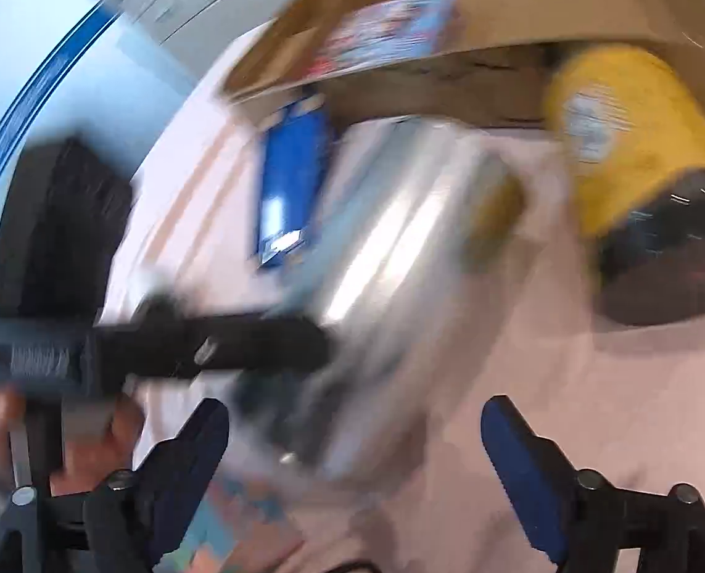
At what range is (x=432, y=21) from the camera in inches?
11.52

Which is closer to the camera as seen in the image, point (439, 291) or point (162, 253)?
point (439, 291)

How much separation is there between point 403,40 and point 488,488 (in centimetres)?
36.5

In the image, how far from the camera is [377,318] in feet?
0.56

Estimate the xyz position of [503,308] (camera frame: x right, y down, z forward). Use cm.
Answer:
(8.7, 1.2, 20.6)

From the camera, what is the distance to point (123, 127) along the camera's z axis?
1435 millimetres

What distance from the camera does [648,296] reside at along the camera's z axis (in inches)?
5.19

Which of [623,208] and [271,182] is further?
[271,182]

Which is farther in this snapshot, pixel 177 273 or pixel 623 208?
pixel 177 273

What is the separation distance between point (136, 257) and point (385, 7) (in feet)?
1.59

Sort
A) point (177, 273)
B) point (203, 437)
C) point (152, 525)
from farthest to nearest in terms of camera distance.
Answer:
point (177, 273) > point (203, 437) > point (152, 525)

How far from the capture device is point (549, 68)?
17.9 centimetres

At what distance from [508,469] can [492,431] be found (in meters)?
0.01

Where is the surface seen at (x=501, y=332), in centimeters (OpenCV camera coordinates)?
(8.5, 2.5, 20.2)

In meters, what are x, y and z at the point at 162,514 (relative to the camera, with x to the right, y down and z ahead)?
(-0.042, 0.050, 0.065)

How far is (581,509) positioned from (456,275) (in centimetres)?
12.8

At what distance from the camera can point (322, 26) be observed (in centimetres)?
37.9

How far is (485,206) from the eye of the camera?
0.580 ft

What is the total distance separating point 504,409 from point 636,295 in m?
0.10

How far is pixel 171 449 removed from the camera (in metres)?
0.08

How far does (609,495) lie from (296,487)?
8.34 inches

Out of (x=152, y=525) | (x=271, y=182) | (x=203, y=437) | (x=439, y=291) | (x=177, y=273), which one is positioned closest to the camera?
(x=152, y=525)

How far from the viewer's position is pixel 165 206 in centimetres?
50.5
